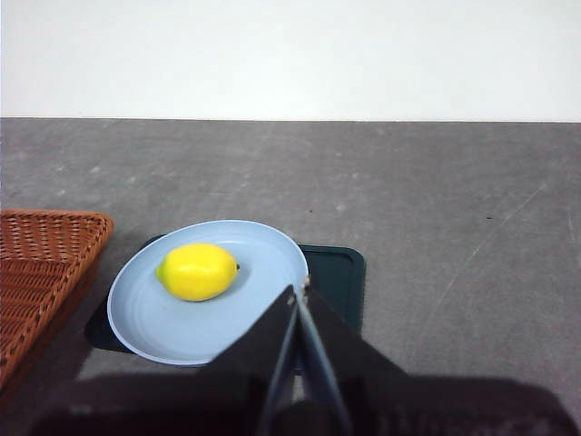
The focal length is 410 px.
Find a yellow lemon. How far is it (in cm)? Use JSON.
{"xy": [198, 272], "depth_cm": 39.2}
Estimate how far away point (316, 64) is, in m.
0.728
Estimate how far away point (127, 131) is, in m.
0.790
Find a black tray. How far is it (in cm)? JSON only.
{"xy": [340, 272], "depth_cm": 45.3}
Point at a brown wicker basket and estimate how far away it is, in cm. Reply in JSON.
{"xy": [37, 264], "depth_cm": 47.4}
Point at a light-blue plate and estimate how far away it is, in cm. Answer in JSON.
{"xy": [272, 255], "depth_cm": 46.3}
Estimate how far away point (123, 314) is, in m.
0.396
